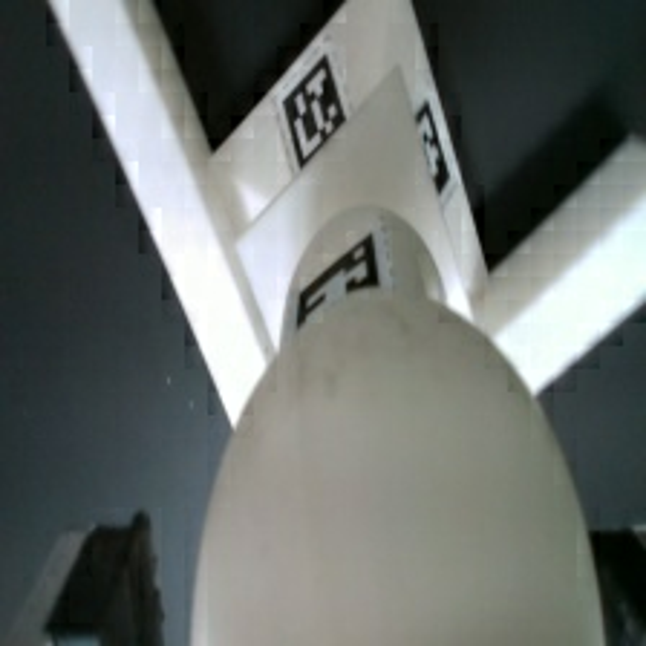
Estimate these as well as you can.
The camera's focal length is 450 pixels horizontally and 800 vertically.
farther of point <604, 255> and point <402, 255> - point <604, 255>
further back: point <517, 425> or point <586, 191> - point <586, 191>
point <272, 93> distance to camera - 179 mm
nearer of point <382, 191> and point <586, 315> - point <382, 191>
